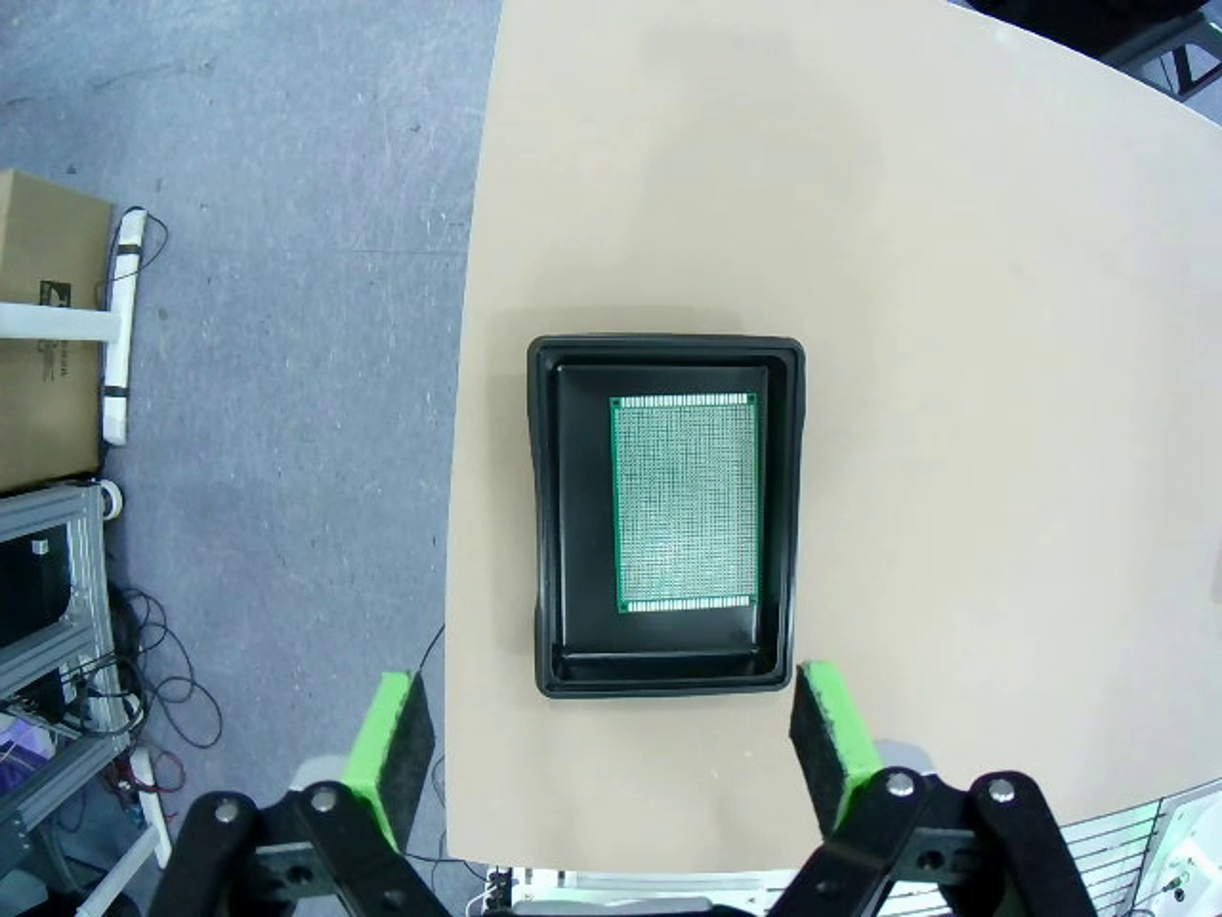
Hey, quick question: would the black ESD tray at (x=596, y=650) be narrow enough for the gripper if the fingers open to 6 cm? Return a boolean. False
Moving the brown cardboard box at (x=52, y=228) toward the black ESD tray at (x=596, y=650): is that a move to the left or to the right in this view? right
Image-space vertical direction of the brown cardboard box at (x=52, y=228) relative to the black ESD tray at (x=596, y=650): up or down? up
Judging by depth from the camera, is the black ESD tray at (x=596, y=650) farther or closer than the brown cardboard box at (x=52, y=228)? closer
